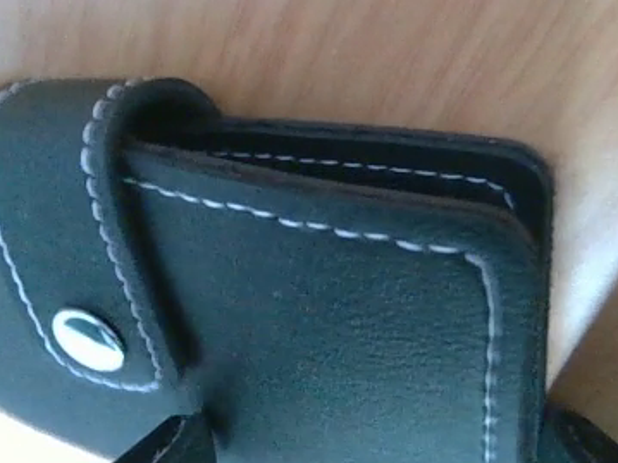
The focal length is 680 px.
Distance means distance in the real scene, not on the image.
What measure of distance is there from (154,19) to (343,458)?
0.06m

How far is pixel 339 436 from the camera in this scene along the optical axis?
0.283 ft

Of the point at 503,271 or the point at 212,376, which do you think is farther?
the point at 212,376

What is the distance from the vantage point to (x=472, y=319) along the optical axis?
0.07 metres

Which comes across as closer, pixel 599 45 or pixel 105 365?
pixel 599 45

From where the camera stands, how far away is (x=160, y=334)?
8.7 centimetres

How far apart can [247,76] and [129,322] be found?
1.35 inches

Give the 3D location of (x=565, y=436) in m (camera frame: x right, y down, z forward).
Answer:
(0.030, 0.024, 0.077)

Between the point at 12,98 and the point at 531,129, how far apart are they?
0.06m

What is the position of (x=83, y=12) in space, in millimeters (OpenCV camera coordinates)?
(-28, -28, 88)

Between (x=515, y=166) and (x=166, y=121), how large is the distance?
0.136ft

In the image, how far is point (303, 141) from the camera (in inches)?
3.06

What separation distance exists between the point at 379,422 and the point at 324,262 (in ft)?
0.08

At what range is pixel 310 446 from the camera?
0.298 ft

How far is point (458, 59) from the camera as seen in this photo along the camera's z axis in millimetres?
66

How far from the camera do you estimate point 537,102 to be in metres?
0.07

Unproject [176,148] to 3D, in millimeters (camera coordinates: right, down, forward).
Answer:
(-14, -9, 76)

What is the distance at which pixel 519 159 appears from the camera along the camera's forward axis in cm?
6.7

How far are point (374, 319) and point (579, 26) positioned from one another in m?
0.04

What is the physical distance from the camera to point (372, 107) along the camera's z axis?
75 millimetres

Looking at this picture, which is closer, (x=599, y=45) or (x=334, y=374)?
(x=599, y=45)
